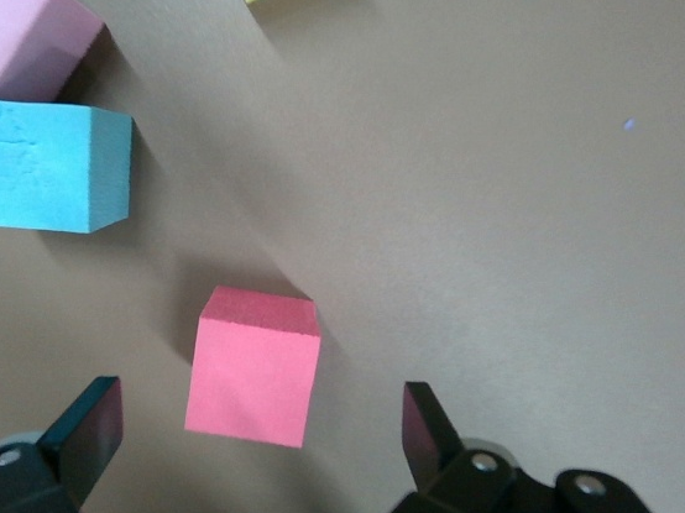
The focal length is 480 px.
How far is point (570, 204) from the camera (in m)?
0.281
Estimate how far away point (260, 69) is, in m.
0.271
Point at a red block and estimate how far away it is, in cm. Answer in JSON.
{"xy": [256, 365], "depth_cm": 23.2}
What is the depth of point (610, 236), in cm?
28.4
